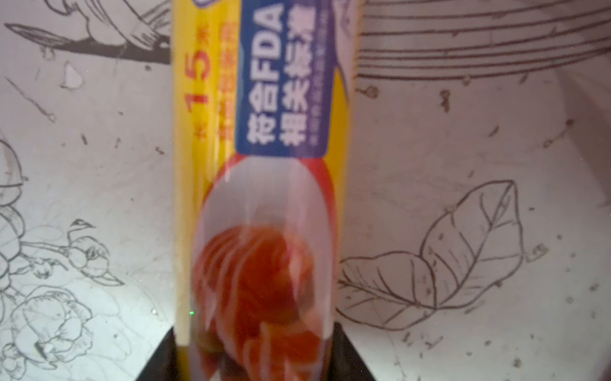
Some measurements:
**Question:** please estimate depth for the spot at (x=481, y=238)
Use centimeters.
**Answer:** 10.9 centimeters

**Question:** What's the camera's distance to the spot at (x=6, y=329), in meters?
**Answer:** 0.101 meters

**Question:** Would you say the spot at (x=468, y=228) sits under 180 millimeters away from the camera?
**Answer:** yes

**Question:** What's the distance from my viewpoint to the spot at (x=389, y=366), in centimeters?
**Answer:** 11.7 centimeters

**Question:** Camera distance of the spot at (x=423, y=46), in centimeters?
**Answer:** 9.3 centimeters

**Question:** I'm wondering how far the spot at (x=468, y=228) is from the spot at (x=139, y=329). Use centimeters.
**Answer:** 11.1 centimeters

